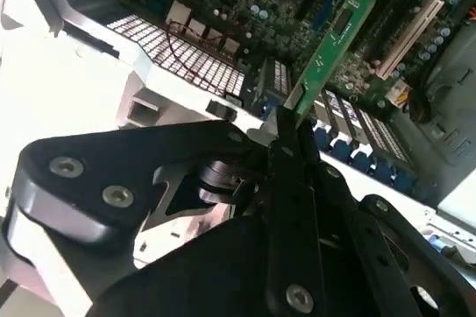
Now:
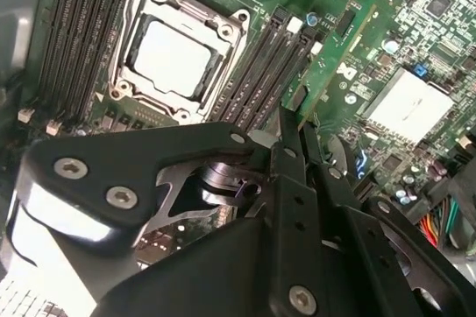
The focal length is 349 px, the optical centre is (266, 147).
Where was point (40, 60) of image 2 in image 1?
out of view
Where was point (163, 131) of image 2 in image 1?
on the gripper
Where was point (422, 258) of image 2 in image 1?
on the gripper
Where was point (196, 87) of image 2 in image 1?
out of view
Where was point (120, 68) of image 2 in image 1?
out of view
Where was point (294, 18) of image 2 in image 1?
out of view
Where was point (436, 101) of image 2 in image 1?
out of view
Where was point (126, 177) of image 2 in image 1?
on the gripper
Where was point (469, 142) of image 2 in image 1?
out of view
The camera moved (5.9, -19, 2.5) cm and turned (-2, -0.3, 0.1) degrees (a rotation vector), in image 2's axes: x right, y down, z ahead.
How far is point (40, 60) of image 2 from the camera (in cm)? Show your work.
Same point in image 1: out of view, so can't triangulate
Estimated depth ≈ 24.1 cm
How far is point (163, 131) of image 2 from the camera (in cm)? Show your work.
Same point in image 1: it moves with the camera, so can't triangulate
Estimated depth ≈ 10.1 cm
